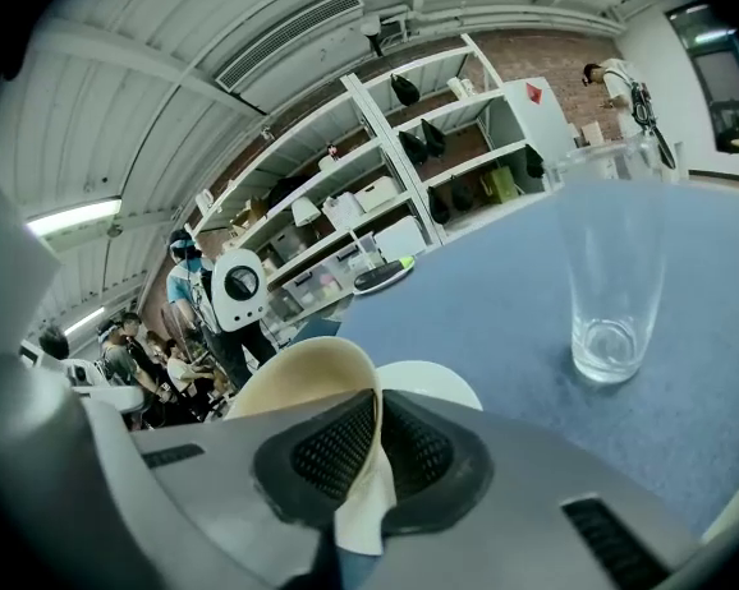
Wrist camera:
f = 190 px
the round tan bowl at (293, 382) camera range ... 12.8cm
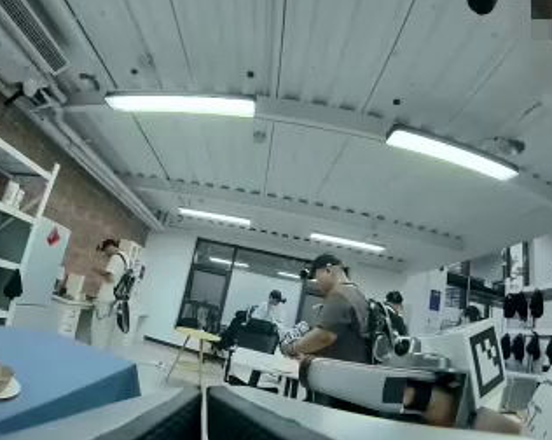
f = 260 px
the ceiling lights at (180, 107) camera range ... 185.6cm
